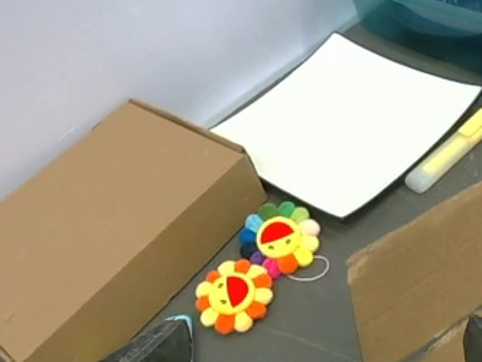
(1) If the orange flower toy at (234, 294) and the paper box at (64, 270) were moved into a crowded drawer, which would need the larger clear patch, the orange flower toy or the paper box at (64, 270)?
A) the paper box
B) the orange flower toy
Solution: A
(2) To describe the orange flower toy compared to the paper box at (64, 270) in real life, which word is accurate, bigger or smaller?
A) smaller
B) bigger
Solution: A
